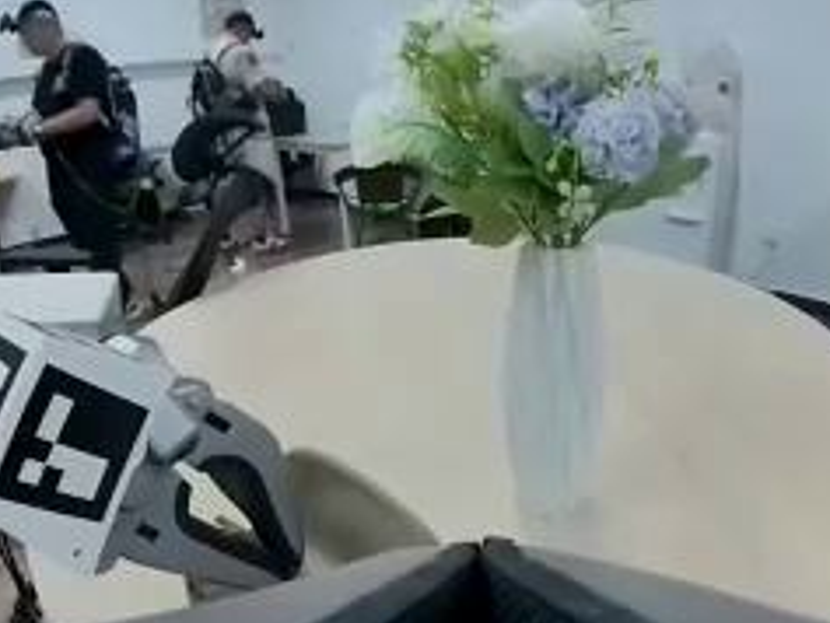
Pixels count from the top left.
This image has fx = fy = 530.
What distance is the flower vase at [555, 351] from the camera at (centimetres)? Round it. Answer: ~33 centimetres
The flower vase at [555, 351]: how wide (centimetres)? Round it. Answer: ~6 centimetres
